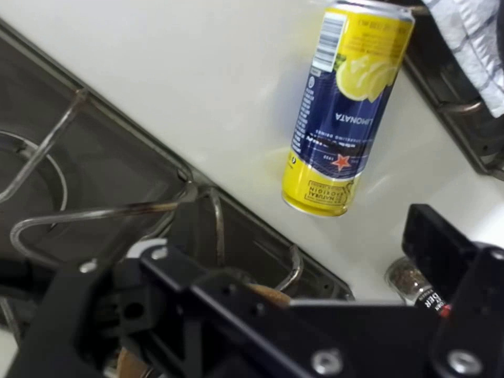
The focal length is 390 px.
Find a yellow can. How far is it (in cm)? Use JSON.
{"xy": [367, 27], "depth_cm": 23.5}
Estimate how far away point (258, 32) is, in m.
0.28
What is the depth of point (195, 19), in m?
0.26
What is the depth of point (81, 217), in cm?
30.5
